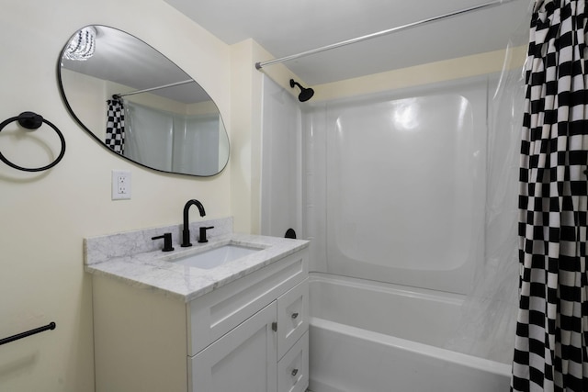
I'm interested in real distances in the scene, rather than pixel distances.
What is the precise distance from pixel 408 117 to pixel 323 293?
1.66 metres

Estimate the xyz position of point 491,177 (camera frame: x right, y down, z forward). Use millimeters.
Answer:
(955, -89, 1226)

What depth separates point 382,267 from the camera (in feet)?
7.07

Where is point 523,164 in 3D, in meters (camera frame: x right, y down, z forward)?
(0.90, -0.12, 0.99)

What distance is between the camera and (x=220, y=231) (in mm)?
1646

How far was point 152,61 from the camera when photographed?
4.20 feet

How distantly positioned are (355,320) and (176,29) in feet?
7.79

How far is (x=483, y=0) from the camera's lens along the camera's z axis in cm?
135

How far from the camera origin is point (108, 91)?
3.65ft

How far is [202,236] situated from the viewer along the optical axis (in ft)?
4.70

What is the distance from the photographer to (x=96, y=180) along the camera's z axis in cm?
105

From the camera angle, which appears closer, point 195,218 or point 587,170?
point 587,170

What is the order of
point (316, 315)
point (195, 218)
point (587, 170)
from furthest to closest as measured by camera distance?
point (316, 315) → point (195, 218) → point (587, 170)

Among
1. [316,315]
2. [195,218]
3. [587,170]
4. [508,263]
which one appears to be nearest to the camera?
[587,170]

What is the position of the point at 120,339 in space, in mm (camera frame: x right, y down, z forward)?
(-633, 524, 925)

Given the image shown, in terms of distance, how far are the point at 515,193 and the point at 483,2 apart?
41.6 inches

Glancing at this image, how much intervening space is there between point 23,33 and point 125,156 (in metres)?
0.50

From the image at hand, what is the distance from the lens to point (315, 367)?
1.49 m

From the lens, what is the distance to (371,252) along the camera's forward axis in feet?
7.23

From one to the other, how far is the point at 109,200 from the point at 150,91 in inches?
23.0

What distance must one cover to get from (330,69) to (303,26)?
61 cm

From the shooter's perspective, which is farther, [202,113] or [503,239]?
[202,113]

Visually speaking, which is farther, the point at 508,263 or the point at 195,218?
the point at 195,218
